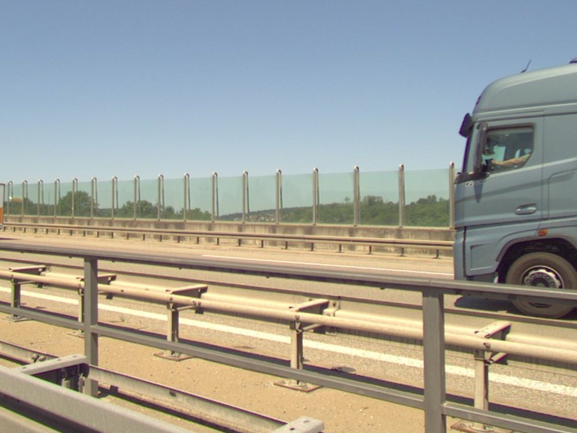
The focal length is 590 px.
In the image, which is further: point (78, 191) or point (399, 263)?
point (78, 191)

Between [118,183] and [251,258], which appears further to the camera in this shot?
[118,183]

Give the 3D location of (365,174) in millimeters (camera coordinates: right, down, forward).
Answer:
(3183, -1730, 25808)

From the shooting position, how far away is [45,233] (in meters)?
38.4

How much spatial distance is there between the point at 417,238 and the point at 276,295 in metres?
14.3

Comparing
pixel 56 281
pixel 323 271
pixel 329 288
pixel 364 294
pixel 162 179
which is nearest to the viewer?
pixel 56 281

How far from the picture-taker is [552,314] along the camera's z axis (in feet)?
33.0

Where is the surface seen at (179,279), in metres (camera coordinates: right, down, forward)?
(-2.52, 1.41, 13.51)

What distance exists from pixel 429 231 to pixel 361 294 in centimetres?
1275

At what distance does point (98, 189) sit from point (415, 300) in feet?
93.5

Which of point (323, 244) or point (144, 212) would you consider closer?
point (323, 244)

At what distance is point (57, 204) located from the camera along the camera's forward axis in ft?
124

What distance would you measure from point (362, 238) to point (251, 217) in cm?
613

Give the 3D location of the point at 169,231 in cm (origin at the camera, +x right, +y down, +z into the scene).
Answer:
(-649, 77, 3187)

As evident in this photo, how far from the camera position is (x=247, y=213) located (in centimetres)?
2910

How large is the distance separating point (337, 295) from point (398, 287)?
7.79ft

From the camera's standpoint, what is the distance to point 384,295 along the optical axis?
1174 cm

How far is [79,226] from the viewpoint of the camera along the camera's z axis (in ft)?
119

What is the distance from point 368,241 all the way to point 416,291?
11.3 metres

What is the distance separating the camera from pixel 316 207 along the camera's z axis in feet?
87.8

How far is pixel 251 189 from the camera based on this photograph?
29.5 m

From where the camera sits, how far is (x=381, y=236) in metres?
25.2

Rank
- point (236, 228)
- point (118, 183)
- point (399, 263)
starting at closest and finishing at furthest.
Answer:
point (399, 263) < point (236, 228) < point (118, 183)
